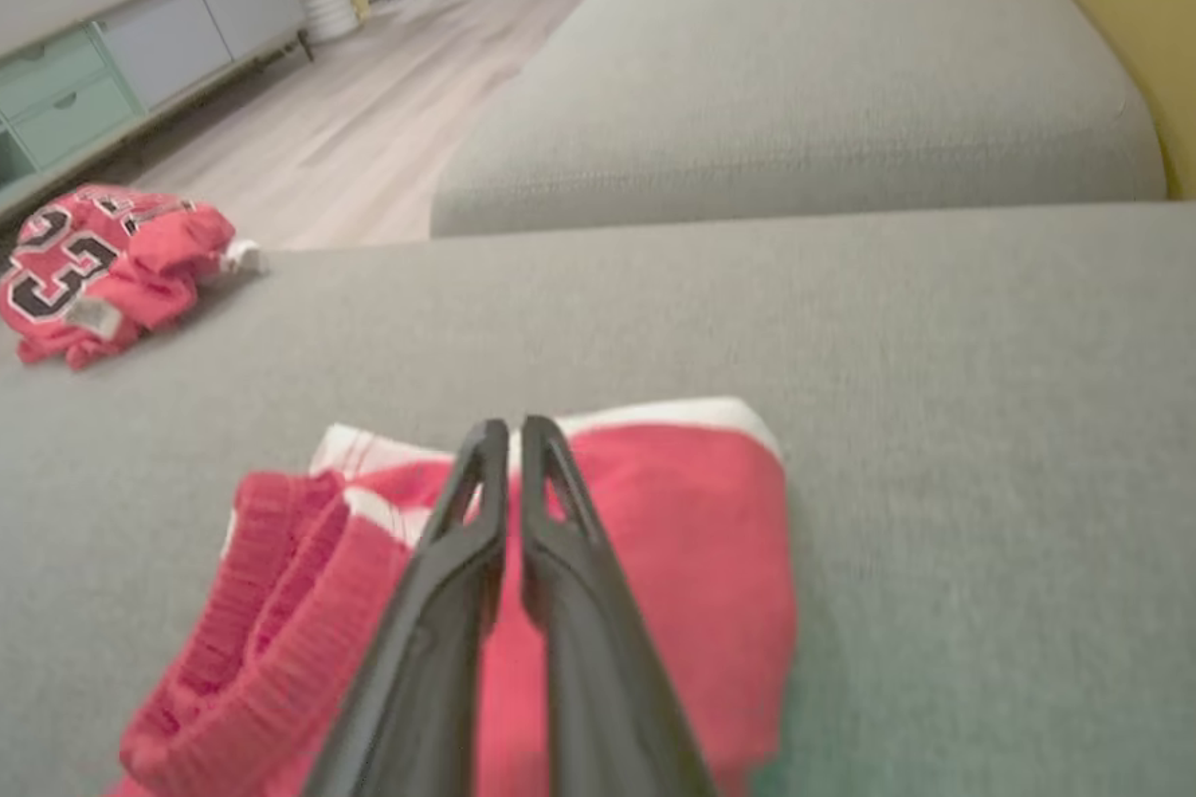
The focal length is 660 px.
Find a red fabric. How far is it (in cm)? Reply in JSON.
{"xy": [114, 267], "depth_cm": 45.3}
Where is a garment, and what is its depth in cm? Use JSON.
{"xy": [675, 458], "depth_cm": 16.0}
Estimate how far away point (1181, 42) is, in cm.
41.9
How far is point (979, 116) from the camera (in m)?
0.432
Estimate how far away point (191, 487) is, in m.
0.296
